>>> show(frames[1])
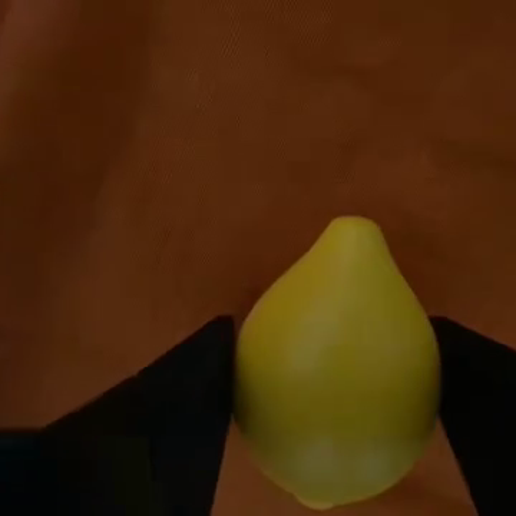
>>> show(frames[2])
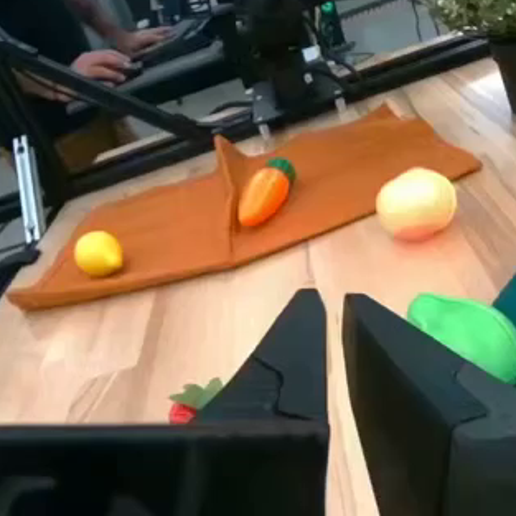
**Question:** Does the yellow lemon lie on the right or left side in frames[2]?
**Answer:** Left.

